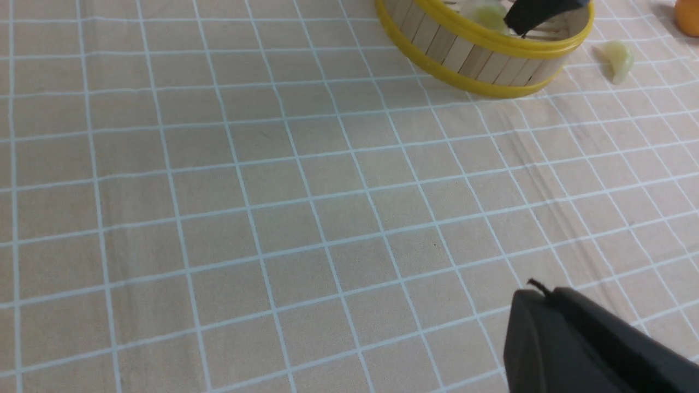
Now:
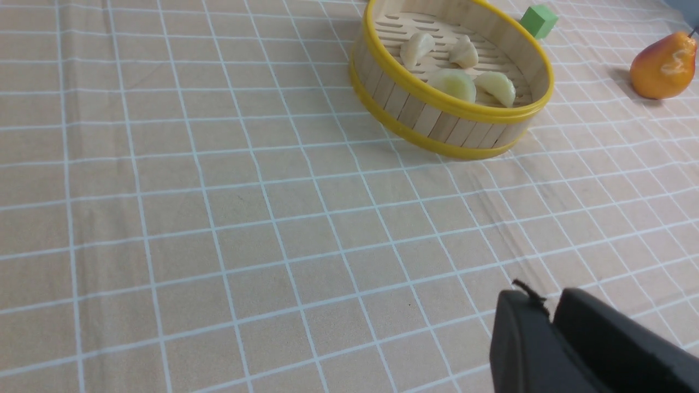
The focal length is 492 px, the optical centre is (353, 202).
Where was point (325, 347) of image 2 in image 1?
[350, 283]
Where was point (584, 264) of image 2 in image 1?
[615, 208]
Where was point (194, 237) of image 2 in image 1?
[217, 172]
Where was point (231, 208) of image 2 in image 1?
[254, 143]
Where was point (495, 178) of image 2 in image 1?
[527, 118]
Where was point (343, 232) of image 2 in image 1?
[368, 170]
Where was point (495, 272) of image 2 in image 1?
[524, 214]
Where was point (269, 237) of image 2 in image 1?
[293, 174]
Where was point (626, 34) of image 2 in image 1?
out of view
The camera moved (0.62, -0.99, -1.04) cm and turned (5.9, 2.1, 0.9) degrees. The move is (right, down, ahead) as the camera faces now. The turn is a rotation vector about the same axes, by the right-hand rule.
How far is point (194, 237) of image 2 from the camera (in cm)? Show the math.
In image 1: (217, 172)
Lens distortion: small
With the camera's turn undone = (217, 172) rotated by (-5.9, -2.1, -0.9) degrees = (197, 225)
Parallax in y = 225 - 237 = -12 px
Pixels from centre = 225 - 202 = 23 px
Depth = (focal length * move down - pixels from centre * move ahead) / parallax = (492 * (-0.99) - 23 * (-1.04)) / (-12) = (-487.08 - (-23.92)) / (-12) = -463.16 / (-12) = 38.6 cm
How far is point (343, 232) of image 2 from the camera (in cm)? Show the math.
In image 1: (368, 170)
Lens distortion: small
With the camera's turn undone = (368, 170) rotated by (-5.9, -2.1, -0.9) degrees = (350, 221)
Parallax in y = 221 - 232 = -11 px
Pixels from centre = 221 - 202 = 19 px
Depth = (focal length * move down - pixels from centre * move ahead) / parallax = (492 * (-0.99) - 19 * (-1.04)) / (-11) = (-487.08 - (-19.76)) / (-11) = -467.32 / (-11) = 42.5 cm
